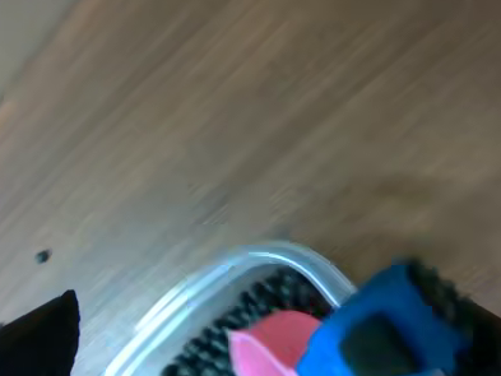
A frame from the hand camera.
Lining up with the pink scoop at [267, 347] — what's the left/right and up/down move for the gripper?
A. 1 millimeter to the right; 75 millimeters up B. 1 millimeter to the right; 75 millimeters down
B

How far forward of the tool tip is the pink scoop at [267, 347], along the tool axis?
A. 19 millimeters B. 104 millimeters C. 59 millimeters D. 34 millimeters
C

